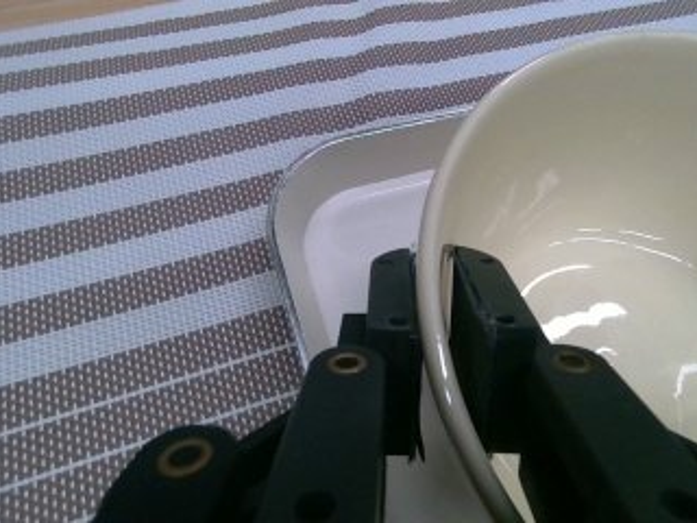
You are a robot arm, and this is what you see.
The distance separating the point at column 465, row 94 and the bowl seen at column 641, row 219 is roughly 3 in.
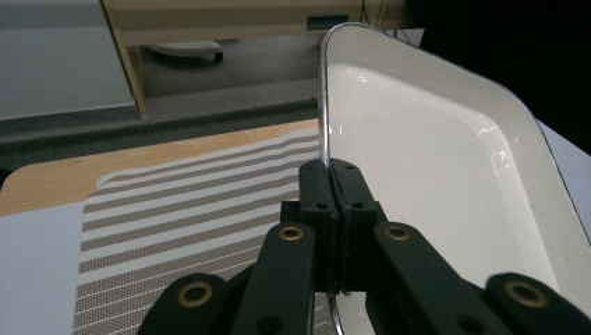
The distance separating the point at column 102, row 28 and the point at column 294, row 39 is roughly 50 in.
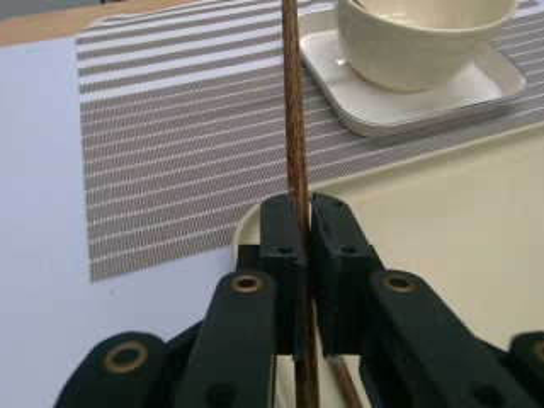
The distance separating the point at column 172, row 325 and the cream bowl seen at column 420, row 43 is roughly 9 in.
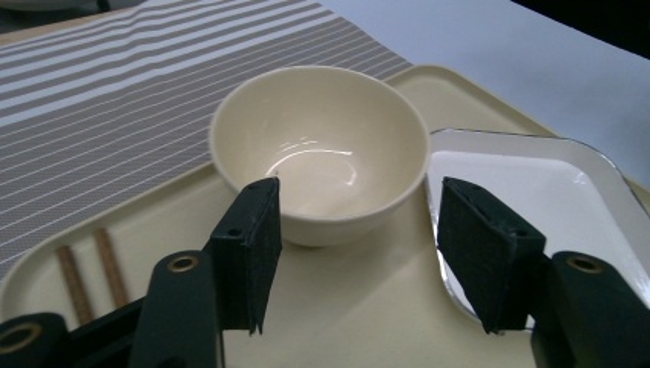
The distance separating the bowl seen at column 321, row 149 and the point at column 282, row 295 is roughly 4 in.
